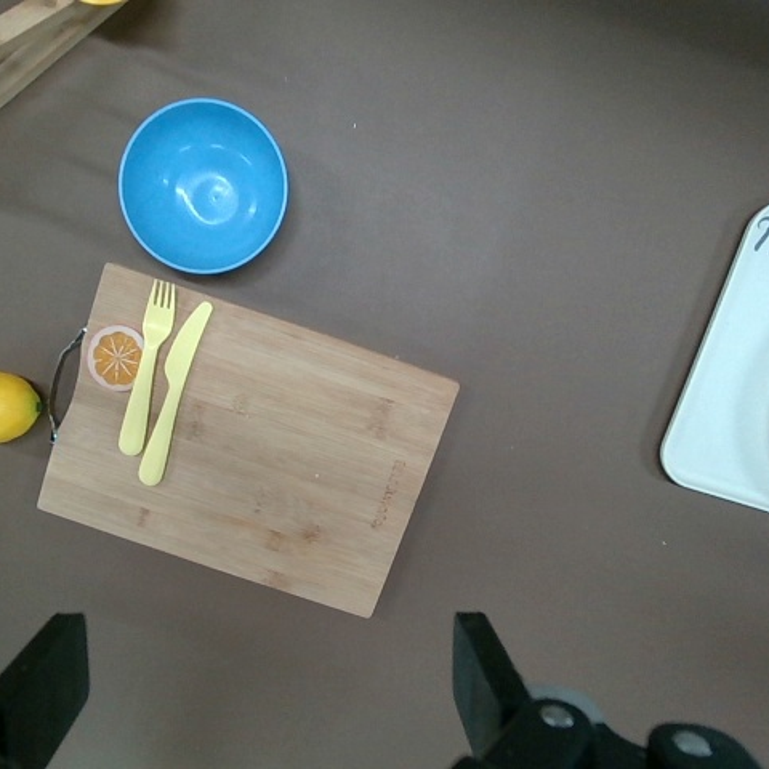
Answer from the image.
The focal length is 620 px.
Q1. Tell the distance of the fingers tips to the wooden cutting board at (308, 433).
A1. That's about 39.3 centimeters.

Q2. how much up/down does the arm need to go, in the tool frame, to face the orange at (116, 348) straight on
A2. That's 6.6 centimeters up, gripper frame.

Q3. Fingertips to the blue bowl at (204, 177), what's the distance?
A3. About 44.3 centimeters.

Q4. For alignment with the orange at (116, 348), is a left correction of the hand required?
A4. Yes.

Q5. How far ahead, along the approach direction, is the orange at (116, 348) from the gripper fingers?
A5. Estimated 38.9 centimeters.

